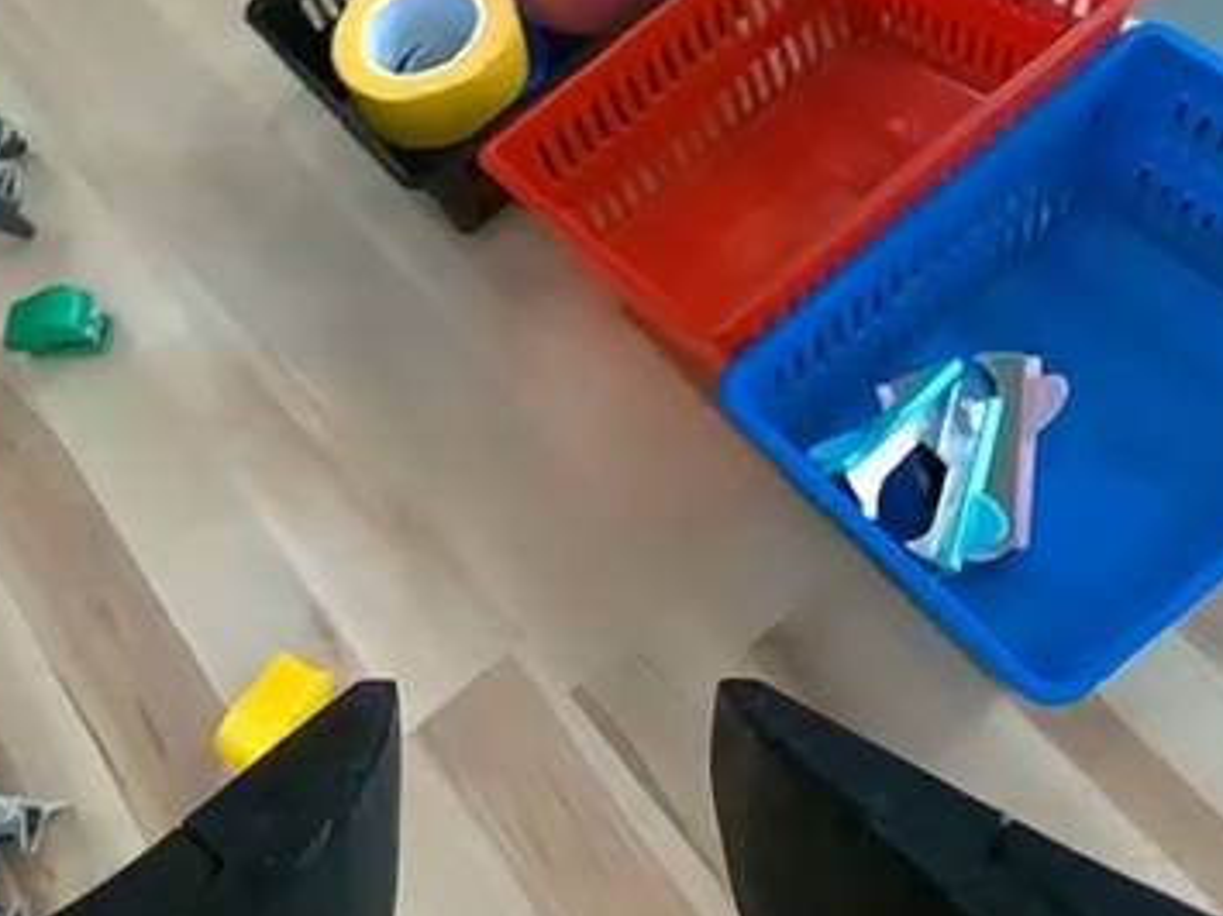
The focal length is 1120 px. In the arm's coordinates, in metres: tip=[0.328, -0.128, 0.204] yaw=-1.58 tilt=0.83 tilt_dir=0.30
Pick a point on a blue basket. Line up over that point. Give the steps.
Blue basket: pixel (1204, 290)
Where the gripper would land: (755, 913)
Offset right in the image ≈ 0.141 m
Offset up in the image ≈ 0.164 m
Image right, in the arm's axes = (cos(yaw), sin(yaw)) = (cos(-1.58), sin(-1.58)) = (-0.009, -1.000)
Image up, in the arm's axes = (-sin(yaw), cos(yaw)) = (1.000, -0.009)
Move = offset right · image right + offset up · image up = 0.141 · (-0.009, -1.000) + 0.164 · (1.000, -0.009) = (0.163, -0.142) m
New position = tip + move = (0.328, -0.128) + (0.163, -0.142) = (0.491, -0.270) m
Length of the move = √(0.163² + (-0.142)²) = 0.216 m
Already lined up (within 0.02 m)? 0.216 ≥ 0.02, so no
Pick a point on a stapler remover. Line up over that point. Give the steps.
Stapler remover: pixel (945, 456)
Where the gripper would land: (755, 913)
Offset right in the image ≈ 0.062 m
Offset up in the image ≈ 0.110 m
Image right, in the arm's axes = (cos(yaw), sin(yaw)) = (cos(-1.58), sin(-1.58)) = (-0.009, -1.000)
Image up, in the arm's axes = (-sin(yaw), cos(yaw)) = (1.000, -0.009)
Move = offset right · image right + offset up · image up = 0.062 · (-0.009, -1.000) + 0.110 · (1.000, -0.009) = (0.109, -0.063) m
New position = tip + move = (0.328, -0.128) + (0.109, -0.063) = (0.437, -0.191) m
Length of the move = √(0.109² + (-0.063)²) = 0.126 m
Already lined up (within 0.02 m)? 0.126 ≥ 0.02, so no
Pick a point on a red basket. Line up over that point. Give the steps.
Red basket: pixel (821, 84)
Where the gripper would land: (755, 913)
Offset right in the image ≈ 0.049 m
Offset up in the image ≈ 0.261 m
Image right, in the arm's axes = (cos(yaw), sin(yaw)) = (cos(-1.58), sin(-1.58)) = (-0.009, -1.000)
Image up, in the arm's axes = (-sin(yaw), cos(yaw)) = (1.000, -0.009)
Move = offset right · image right + offset up · image up = 0.049 · (-0.009, -1.000) + 0.261 · (1.000, -0.009) = (0.261, -0.051) m
New position = tip + move = (0.328, -0.128) + (0.261, -0.051) = (0.589, -0.179) m
Length of the move = √(0.261² + (-0.051)²) = 0.266 m
Already lined up (within 0.02 m)? 0.266 ≥ 0.02, so no
